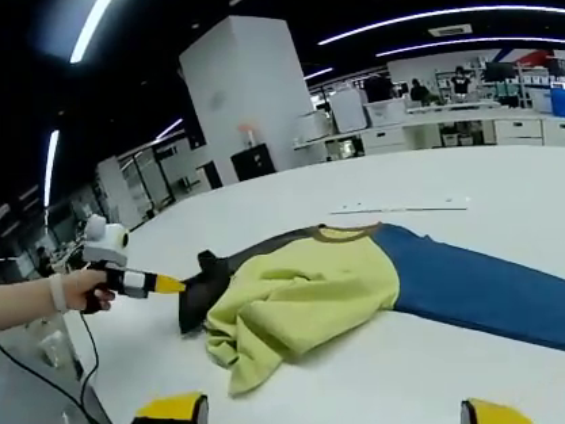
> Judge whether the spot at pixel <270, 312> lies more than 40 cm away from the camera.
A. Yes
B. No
B
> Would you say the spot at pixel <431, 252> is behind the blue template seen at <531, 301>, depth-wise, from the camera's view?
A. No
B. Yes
B
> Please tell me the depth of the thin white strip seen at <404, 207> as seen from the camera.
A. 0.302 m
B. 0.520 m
B
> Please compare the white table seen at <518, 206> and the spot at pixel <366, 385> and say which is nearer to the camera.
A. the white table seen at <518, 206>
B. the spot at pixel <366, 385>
B
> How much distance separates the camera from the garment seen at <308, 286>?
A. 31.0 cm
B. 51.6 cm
A
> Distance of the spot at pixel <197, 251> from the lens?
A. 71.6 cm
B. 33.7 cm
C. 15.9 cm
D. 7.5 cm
A
